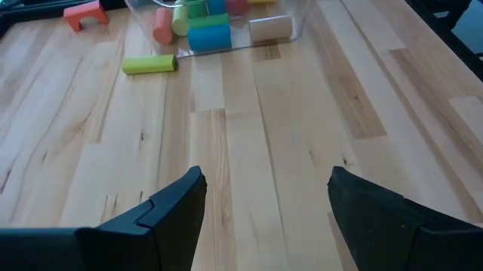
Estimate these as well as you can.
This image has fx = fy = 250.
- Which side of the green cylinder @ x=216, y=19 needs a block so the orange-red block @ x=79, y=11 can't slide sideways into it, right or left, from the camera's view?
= left
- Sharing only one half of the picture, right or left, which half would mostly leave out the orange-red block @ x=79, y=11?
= right
